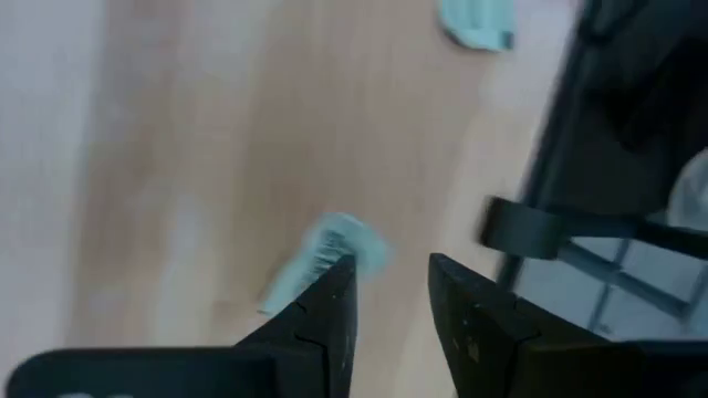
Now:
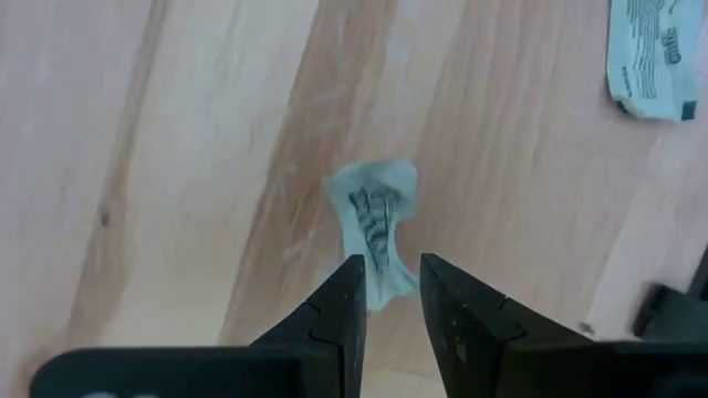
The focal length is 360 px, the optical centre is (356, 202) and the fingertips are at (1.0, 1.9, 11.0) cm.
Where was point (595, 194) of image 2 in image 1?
[438, 120]
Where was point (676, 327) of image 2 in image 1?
[511, 235]
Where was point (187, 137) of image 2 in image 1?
out of view
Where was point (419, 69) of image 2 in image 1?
out of view
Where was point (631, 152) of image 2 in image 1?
[465, 80]
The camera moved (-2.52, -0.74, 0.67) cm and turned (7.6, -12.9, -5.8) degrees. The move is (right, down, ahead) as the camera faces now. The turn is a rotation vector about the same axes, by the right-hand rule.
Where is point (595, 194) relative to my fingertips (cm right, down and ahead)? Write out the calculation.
Match in image 1: (438, 120)
Lens distortion: small
Without the rotation = (438, 120) rotated by (-7.6, 12.9, 5.8) degrees = (533, 178)
Parallax in x = 533 − 595 = -62 px
Pixels from centre = 533 − 356 = 177 px
Depth = (focal length × move right − pixels from centre × move ahead) / parallax = (360 × (-2.52) − 177 × 0.67) / (-62) = (-907.2 − 118.59) / (-62) = -1025.79 / (-62) = 16.5 cm
Right of the camera ≈ 11.1 cm
Down from the camera ≈ -0.4 cm
Offset = (right, down, depth) − fingertips = (11.1, -0.4, 16.5) − (1.0, 1.9, 11.0) = (10.1, -2.3, 5.5) cm
Would closing now pinch that exact spot? no
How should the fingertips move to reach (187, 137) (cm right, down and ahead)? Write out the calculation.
Match in image 1: out of view, so can't triangulate
Depth by eye ≈ 12.0 cm
Right of the camera = (x − centre x) × depth / focal length = (187 − 356) × 12.0 / 360 = -5.6 cm
Down from the camera = (y − centre y) × depth / focal length = (137 − 202) × 12.0 / 360 = -2.2 cm
Offset = (right, down, depth) − fingertips = (-5.6, -2.2, 12.0) − (1.0, 1.9, 11.0) = (-6.6, -4.1, 1.0) cm
Would closing now pinch that exact spot? no
